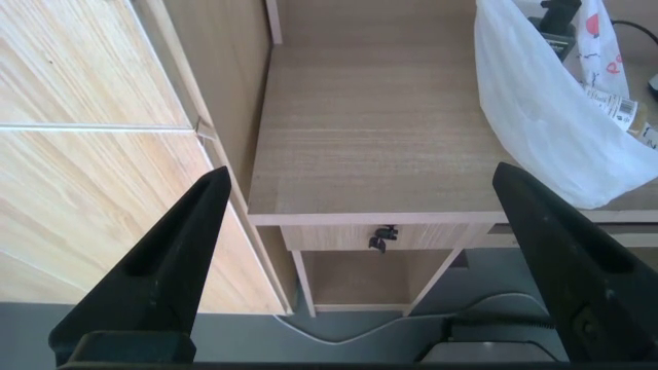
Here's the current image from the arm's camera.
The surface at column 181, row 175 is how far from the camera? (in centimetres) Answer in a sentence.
Along the camera's viewing axis, the surface at column 181, row 175 is 39 centimeters out.

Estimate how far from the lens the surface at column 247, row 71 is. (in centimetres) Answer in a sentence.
Looking through the camera, the surface at column 247, row 71 is about 45 centimeters away.

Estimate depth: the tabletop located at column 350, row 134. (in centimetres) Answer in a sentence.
Relative to the camera, the tabletop located at column 350, row 134 sits at a depth of 47 centimeters.

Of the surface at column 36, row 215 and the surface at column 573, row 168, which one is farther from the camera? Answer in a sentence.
Between the surface at column 573, row 168 and the surface at column 36, row 215, the object deeper in the scene is the surface at column 36, row 215.

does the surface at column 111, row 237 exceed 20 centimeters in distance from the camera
yes

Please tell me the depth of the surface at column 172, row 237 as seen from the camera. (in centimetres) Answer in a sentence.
The camera is separated from the surface at column 172, row 237 by 9 centimeters.

